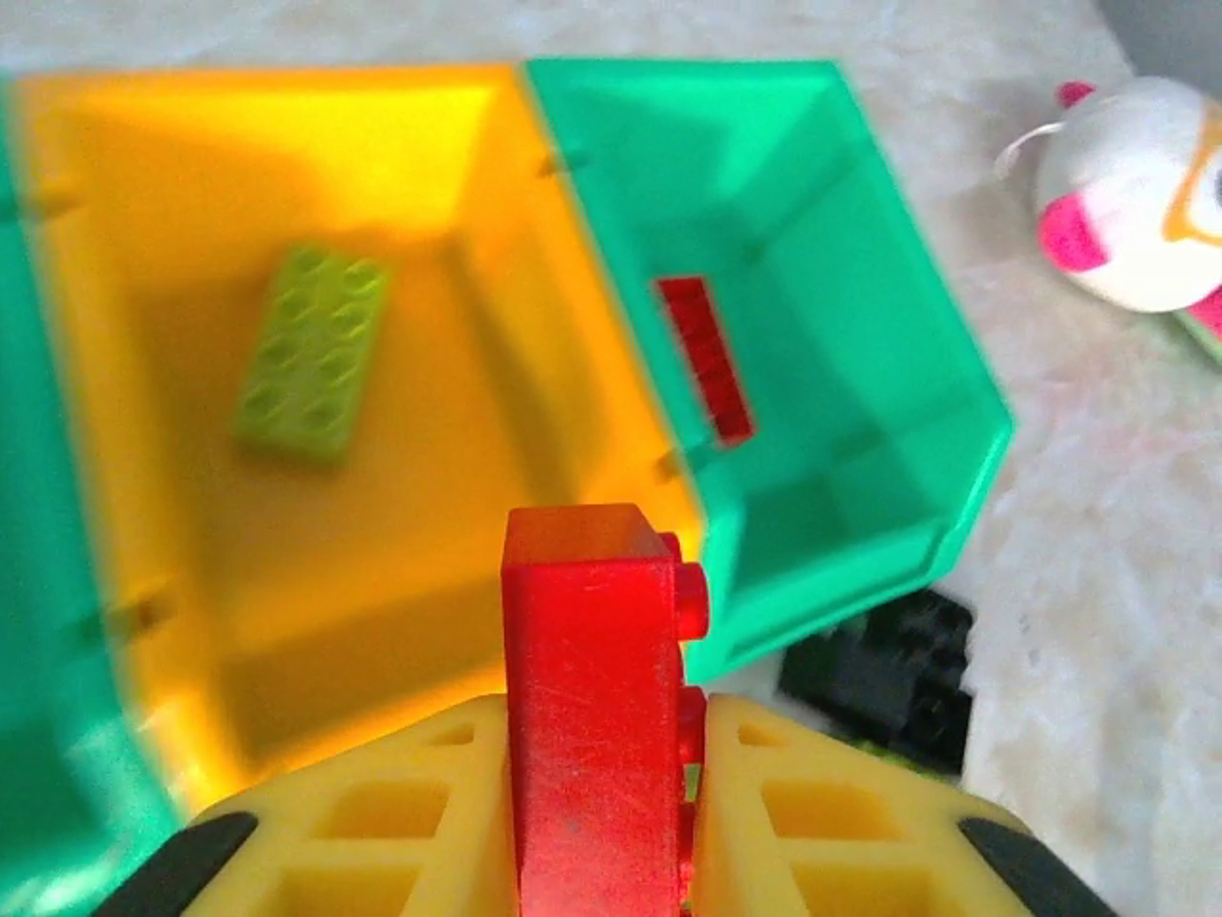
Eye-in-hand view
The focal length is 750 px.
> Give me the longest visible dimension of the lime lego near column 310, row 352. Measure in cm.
6.5 centimetres.
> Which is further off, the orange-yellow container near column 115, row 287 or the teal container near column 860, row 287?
The teal container.
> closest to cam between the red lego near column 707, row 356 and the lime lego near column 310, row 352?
The lime lego.
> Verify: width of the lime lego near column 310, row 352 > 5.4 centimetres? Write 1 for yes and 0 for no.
0
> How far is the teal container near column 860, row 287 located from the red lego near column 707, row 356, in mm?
58 millimetres.
